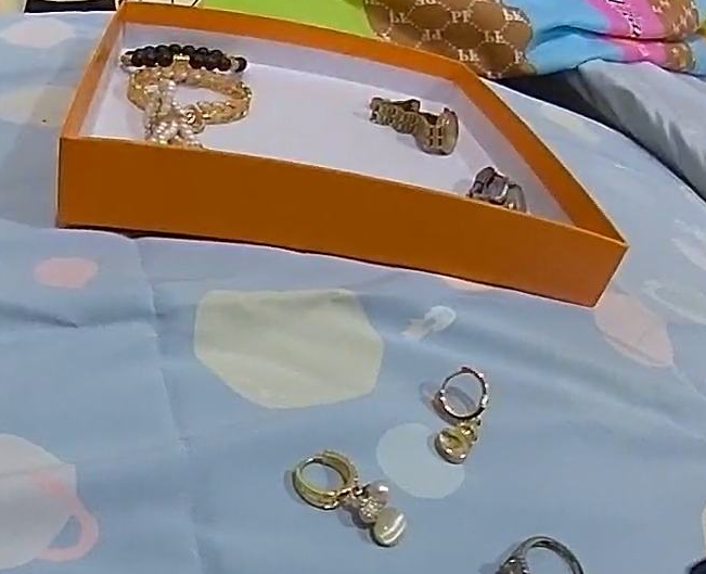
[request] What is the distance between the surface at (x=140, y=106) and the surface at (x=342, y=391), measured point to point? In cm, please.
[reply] Straight line: 18.1 centimeters.
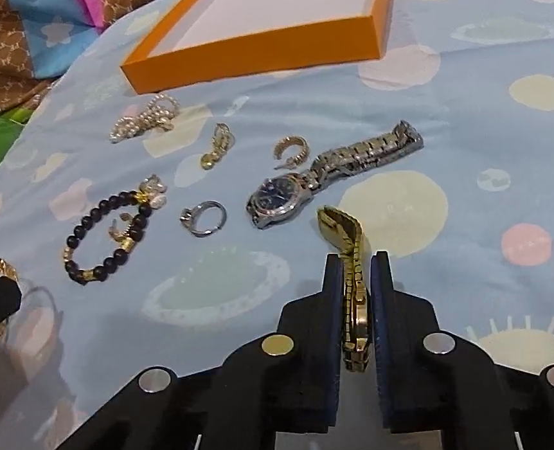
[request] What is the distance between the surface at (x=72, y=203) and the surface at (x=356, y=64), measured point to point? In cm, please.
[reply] Straight line: 21.6 centimeters.
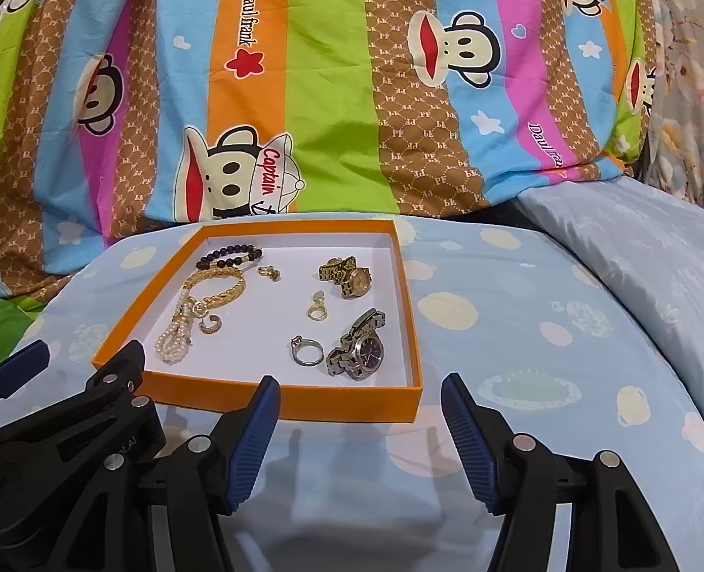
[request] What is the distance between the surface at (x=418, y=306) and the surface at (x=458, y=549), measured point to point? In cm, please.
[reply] Straight line: 17.7 centimeters.
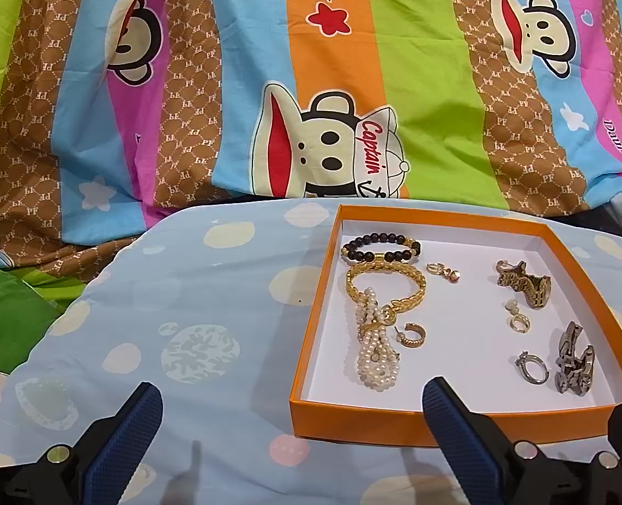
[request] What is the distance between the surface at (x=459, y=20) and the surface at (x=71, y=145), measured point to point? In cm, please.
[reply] Straight line: 63.8 centimeters.
